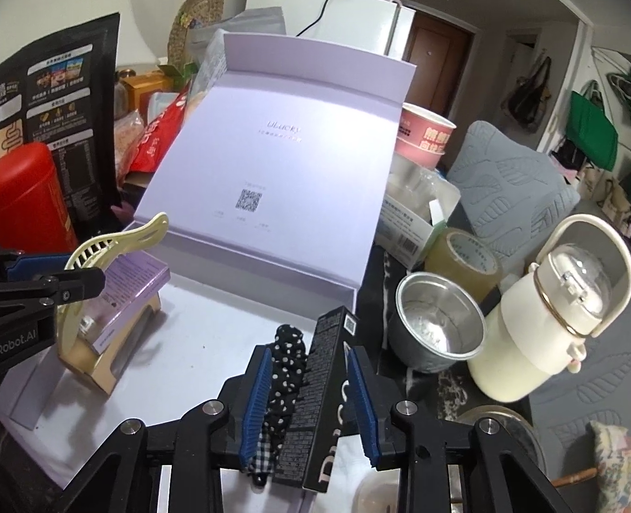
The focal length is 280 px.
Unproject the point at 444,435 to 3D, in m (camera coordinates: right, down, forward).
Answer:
(0.039, 0.052, 0.065)

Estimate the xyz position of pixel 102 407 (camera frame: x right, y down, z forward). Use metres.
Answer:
(-0.164, 0.112, 0.146)

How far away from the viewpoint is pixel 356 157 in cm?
25.3

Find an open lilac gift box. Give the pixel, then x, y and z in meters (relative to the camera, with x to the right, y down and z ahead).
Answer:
(206, 319), at (-0.096, 0.055, 0.231)

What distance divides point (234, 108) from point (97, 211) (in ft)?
0.681

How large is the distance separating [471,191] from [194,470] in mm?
709

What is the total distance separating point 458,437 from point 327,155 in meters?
0.241

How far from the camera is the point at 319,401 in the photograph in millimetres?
132

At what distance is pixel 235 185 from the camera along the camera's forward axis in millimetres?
239

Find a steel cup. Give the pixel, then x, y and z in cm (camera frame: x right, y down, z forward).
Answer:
[439, 324], at (13.1, 6.9, 27.0)

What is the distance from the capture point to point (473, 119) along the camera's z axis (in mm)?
2436

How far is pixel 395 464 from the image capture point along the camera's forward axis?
0.199 ft

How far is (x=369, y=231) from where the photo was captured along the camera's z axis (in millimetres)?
233

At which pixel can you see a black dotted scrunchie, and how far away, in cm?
[286, 370], 16.2 cm

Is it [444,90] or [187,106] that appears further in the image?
[444,90]

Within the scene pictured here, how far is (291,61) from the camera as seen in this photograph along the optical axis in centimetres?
26.8

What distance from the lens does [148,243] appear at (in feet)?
0.513

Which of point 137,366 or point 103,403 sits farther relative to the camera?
point 137,366

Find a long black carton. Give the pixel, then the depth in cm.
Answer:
[325,392], 13.6 cm

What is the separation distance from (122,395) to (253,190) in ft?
0.669

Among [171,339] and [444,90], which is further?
[444,90]
